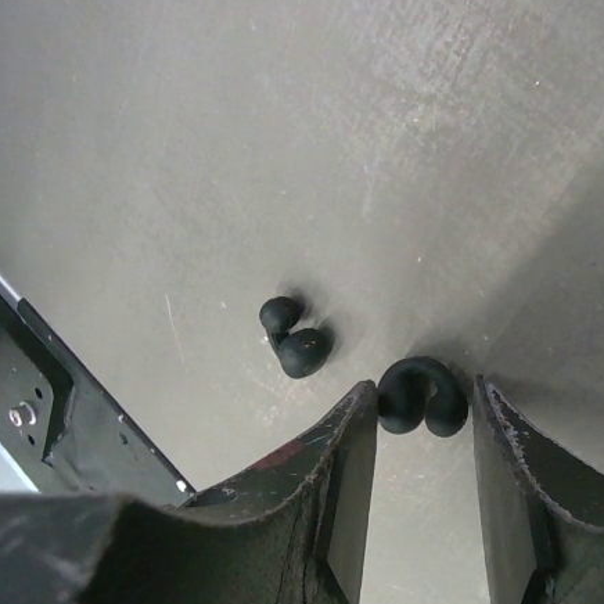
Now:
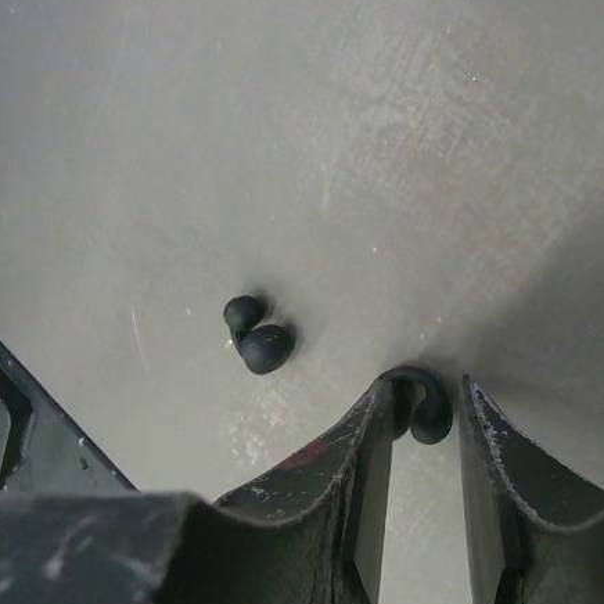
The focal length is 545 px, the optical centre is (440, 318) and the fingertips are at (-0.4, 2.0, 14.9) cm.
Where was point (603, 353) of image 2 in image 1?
out of view
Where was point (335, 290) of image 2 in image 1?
[376, 297]
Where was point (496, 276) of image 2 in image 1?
[551, 299]
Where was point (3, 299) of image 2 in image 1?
[40, 276]
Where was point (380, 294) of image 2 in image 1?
[424, 306]
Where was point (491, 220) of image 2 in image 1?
[548, 240]
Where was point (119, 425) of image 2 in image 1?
[157, 407]
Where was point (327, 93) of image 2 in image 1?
[371, 88]
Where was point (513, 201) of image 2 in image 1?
[574, 221]
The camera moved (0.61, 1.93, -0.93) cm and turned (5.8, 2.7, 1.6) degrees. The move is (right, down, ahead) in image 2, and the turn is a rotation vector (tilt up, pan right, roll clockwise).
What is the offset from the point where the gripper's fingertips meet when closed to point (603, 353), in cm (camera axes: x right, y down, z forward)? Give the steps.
In image 1: out of view, so can't triangulate
Depth ≈ 13.6 cm
Right of the camera = (x - centre x) · depth / focal length = (603 - 440) · 13.6 / 545 = 4.1 cm
Down from the camera = (y - centre y) · depth / focal length = (353 - 318) · 13.6 / 545 = 0.9 cm
From the fingertips = (right, down, depth) - fingertips = (4.1, 0.9, 13.6) - (-0.4, 2.0, 14.9) = (4.5, -1.1, -1.3) cm
If I closed now, would that point be between the fingertips? maybe
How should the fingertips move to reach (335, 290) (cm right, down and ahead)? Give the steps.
In image 1: (376, 297)
Lens distortion: small
With the camera's turn undone = (376, 297) rotated by (-5.8, -2.7, -1.6) degrees = (350, 354)
Disparity in y = 354 - 290 = 64 px
Pixels from centre = 354 - 318 = 36 px
Depth = (focal length · move down - pixels from centre · move ahead) / disparity = (545 · 1.93 - 36 · (-0.93)) / 64 = (1051.85 - (-33.48)) / 64 = 1085.33 / 64 = 17.0 cm
Right of the camera = (x - centre x) · depth / focal length = (335 - 440) · 17.0 / 545 = -3.3 cm
Down from the camera = (y - centre y) · depth / focal length = (290 - 318) · 17.0 / 545 = -0.9 cm
From the fingertips = (right, down, depth) - fingertips = (-3.3, -0.9, 17.0) - (-0.4, 2.0, 14.9) = (-2.9, -2.9, 2.1) cm
If I closed now, would that point be between the fingertips? no
